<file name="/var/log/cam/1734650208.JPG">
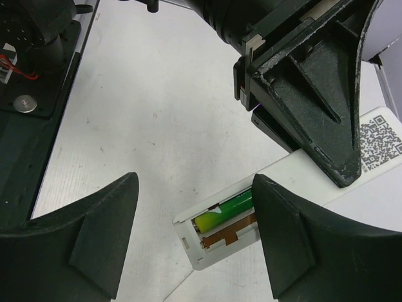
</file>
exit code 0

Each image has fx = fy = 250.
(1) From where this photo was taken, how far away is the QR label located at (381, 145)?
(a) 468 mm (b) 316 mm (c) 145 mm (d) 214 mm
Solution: c
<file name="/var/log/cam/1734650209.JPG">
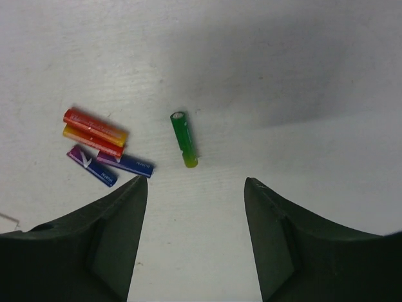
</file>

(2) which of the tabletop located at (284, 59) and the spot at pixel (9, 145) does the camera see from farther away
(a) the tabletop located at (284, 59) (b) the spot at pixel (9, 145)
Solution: b
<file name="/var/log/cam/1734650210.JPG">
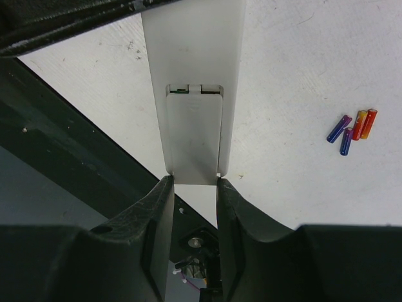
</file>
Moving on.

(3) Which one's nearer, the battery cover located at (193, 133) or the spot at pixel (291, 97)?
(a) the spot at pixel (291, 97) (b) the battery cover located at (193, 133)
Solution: b
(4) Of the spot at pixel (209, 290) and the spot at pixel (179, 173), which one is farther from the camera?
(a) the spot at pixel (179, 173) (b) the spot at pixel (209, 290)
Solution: b
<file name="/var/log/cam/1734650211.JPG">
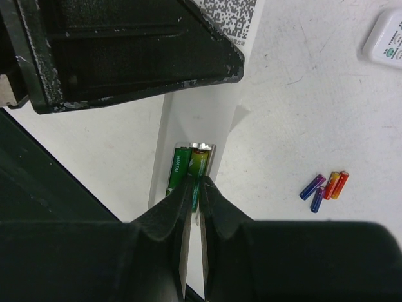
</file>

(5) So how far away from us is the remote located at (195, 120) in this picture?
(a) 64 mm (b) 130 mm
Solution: b
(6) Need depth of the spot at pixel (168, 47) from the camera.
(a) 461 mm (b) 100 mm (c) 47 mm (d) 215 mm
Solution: b
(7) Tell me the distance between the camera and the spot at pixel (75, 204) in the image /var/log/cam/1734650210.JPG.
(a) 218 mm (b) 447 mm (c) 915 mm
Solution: b
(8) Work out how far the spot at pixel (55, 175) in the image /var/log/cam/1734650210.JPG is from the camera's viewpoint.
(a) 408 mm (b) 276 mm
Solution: a
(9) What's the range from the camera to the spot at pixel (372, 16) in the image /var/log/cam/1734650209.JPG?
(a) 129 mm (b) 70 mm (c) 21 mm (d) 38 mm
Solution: a
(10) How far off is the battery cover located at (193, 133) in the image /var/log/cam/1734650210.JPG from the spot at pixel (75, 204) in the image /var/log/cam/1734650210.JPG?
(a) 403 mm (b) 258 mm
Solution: a
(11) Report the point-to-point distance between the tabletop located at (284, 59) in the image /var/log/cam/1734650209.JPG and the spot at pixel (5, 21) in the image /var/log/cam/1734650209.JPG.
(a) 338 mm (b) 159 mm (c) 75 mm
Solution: b
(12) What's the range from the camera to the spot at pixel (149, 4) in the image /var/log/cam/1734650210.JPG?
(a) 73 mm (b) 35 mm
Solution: a
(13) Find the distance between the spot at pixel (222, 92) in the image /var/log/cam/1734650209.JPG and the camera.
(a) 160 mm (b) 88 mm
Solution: a
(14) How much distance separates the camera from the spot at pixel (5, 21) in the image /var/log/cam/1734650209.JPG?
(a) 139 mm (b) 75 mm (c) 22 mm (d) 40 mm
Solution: a
